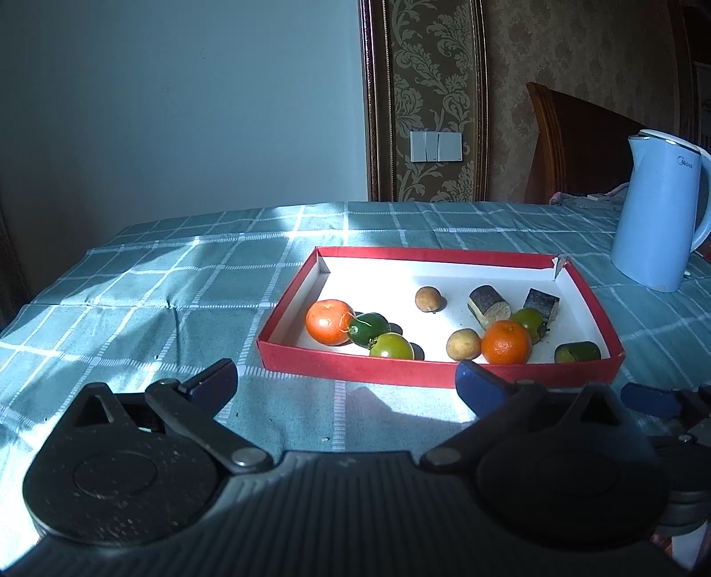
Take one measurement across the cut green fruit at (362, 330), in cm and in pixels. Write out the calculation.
Physical size ≈ 3.3 cm
Edge pixels: (351, 340), (381, 315)
Size in pixels = √((381 - 351)² + (340 - 315)²) = 39 px
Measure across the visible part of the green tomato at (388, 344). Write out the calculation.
Physical size ≈ 3.1 cm
Edge pixels: (373, 343), (412, 347)
Size in pixels = √((412 - 373)² + (347 - 343)²) = 39 px
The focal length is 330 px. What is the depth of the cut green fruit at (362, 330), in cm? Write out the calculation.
Distance = focal length · physical size / size in pixels = 330 · 3.3 / 39 = 27.9 cm
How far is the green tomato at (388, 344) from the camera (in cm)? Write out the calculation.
Distance = focal length · physical size / size in pixels = 330 · 3.1 / 39 = 26.2 cm
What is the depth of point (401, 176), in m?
0.899
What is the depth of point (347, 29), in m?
0.695
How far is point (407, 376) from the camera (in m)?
0.239
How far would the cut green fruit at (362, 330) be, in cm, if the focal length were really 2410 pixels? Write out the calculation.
Distance = focal length · physical size / size in pixels = 2410 · 3.3 / 39 = 203.9 cm
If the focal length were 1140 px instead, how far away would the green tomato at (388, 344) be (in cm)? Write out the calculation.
Distance = focal length · physical size / size in pixels = 1140 · 3.1 / 39 = 90.6 cm
